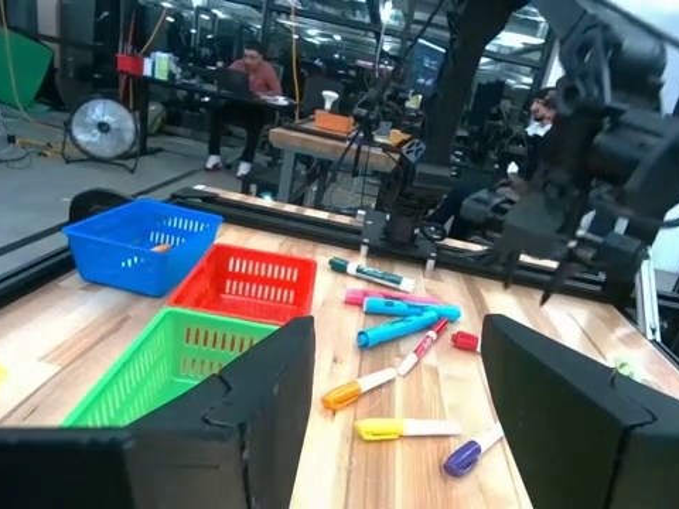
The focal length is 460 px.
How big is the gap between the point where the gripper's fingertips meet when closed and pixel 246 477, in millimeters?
56

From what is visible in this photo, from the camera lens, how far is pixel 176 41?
151.75 inches

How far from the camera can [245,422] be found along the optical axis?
0.060 meters

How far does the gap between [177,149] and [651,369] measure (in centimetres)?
468.5

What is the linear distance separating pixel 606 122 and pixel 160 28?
4219 mm

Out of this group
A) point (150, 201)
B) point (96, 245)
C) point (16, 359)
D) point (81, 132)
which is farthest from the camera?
point (81, 132)

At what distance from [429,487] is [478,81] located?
3666 millimetres

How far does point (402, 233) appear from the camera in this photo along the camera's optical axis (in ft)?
2.401

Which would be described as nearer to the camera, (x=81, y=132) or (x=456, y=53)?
(x=456, y=53)

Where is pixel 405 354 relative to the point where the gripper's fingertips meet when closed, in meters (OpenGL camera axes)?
(0.053, -0.083, -0.363)

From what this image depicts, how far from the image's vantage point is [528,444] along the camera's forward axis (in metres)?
0.083

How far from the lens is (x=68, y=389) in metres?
0.341

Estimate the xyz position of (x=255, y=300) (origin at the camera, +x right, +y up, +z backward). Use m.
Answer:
(-0.093, -0.051, -0.517)

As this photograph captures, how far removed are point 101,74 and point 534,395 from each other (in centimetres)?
488.2

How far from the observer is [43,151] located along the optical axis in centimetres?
391.6

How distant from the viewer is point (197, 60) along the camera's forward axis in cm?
388.4

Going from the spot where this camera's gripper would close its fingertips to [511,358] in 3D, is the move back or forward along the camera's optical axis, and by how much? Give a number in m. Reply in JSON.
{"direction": "back", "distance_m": 0.020}

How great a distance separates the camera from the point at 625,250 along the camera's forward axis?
1.354 feet

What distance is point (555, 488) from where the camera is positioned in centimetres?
7.4

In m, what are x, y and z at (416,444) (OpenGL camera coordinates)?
(0.060, -0.146, -0.348)

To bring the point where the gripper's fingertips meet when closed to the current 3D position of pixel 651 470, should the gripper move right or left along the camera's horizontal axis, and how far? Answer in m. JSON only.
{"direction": "right", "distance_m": 0.022}

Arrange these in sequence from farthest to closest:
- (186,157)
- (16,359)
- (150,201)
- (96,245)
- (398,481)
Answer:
(186,157)
(150,201)
(96,245)
(16,359)
(398,481)

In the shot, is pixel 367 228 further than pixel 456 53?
Yes

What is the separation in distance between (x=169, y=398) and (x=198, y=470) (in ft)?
1.098

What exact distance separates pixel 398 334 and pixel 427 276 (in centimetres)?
21.6

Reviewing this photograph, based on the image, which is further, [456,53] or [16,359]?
[456,53]

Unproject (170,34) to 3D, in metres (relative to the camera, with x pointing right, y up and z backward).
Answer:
(-1.390, 1.817, -3.843)
